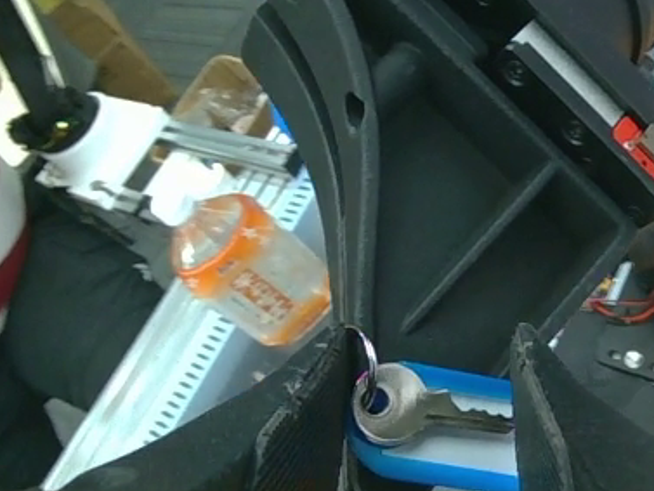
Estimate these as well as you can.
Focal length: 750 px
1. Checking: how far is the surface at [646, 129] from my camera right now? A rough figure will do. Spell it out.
six inches
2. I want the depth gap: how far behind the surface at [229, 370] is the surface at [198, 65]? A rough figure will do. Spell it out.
eighty inches
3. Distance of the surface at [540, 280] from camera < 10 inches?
yes
